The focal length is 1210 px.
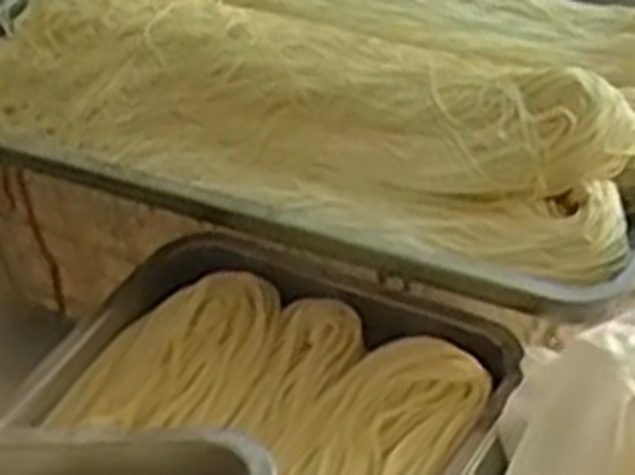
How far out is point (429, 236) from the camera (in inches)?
28.60

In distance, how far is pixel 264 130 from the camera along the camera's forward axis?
2.693 ft

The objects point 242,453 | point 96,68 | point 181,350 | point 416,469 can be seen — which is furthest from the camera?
point 96,68

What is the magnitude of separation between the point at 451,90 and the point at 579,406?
40.2cm

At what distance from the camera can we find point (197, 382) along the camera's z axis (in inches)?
30.21

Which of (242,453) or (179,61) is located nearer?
(242,453)

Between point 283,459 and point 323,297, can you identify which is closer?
point 283,459

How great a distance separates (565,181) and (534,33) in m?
0.187

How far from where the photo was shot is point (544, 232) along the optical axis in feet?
2.265

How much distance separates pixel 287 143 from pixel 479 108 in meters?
0.134

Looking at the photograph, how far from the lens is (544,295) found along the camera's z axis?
2.175 feet

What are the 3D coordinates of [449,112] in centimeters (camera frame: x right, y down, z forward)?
(8.4, -7.9, 76.3)

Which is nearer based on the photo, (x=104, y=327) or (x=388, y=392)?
(x=388, y=392)

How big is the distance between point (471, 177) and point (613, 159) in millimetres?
87

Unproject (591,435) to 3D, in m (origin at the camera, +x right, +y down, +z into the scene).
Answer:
(0.093, 0.067, 0.406)

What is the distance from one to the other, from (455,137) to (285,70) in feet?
0.459

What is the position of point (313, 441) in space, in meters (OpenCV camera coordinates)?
(-0.002, 0.120, 0.718)

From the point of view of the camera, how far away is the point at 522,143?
2.392 feet

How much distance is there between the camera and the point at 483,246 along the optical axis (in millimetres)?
704

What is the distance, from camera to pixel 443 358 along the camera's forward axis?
72.3 centimetres

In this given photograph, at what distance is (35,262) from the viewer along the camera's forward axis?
1058 millimetres

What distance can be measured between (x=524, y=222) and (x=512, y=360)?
0.090 metres

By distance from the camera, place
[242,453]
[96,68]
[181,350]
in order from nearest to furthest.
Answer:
[242,453] < [181,350] < [96,68]
